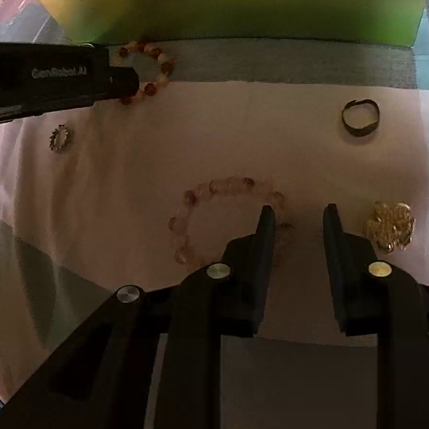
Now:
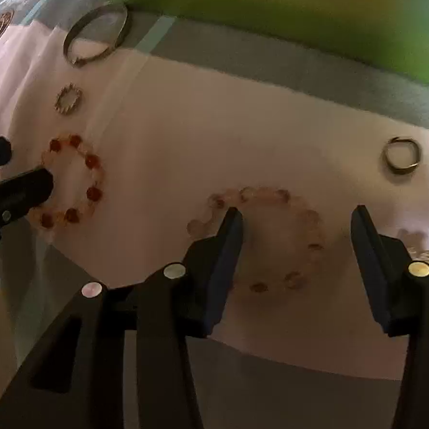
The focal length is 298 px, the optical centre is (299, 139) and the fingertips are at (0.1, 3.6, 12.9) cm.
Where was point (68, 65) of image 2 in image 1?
[55, 110]
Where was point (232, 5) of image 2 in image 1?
[183, 19]
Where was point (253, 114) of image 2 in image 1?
[214, 113]
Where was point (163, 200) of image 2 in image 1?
[146, 205]
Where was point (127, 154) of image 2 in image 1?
[113, 172]
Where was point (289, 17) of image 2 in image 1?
[233, 16]
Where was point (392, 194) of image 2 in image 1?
[356, 156]
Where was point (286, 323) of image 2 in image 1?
[270, 302]
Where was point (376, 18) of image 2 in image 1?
out of view
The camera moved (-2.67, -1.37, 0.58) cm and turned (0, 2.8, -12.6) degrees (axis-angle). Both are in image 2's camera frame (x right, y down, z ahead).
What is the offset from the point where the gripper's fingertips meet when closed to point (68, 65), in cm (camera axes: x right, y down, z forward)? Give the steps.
Same point in image 1: (55, 110)
Lens distortion: too large to triangulate
Depth by eye ≈ 16.6 cm
Right of the camera ≈ -17.1 cm
Down from the camera ≈ -5.4 cm
From the fingertips = (right, down, depth) − fingertips = (-17.1, -5.4, 16.6) − (0.1, 3.6, 12.9) = (-17.2, -9.0, 3.7) cm
If I closed now, would that point be between the fingertips? no
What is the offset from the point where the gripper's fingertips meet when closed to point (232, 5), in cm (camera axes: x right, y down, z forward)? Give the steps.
Same point in image 1: (183, 19)
Lens distortion: too large to triangulate
Depth by eye ≈ 16.2 cm
Right of the camera ≈ -4.0 cm
Down from the camera ≈ -8.0 cm
From the fingertips = (right, down, depth) − fingertips = (-4.0, -8.0, 16.2) − (0.1, 3.6, 12.9) = (-4.1, -11.6, 3.3) cm
If I closed now, would that point be between the fingertips? no
